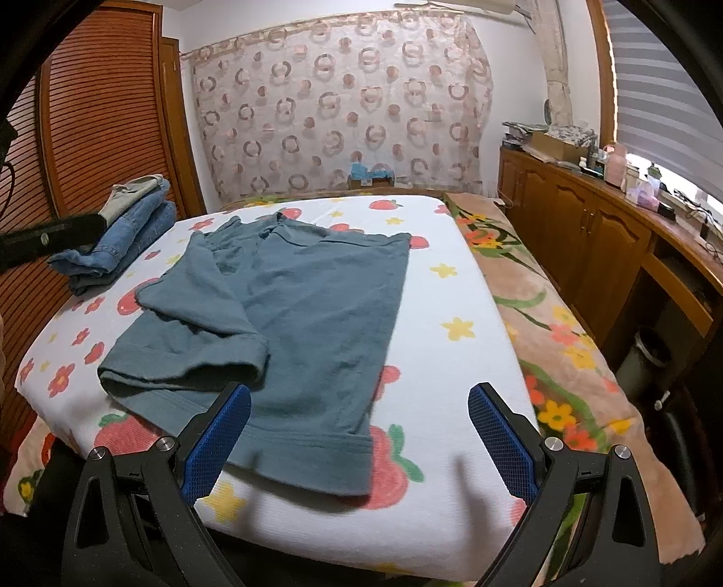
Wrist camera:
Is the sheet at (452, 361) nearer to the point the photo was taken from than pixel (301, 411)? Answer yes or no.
No.
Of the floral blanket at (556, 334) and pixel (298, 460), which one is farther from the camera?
The floral blanket at (556, 334).
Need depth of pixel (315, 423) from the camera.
About 146 millimeters.
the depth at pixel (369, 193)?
About 1264 millimeters.
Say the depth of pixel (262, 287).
About 258 millimeters.
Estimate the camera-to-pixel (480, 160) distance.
About 1665 millimeters.
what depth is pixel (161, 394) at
About 158 millimeters.
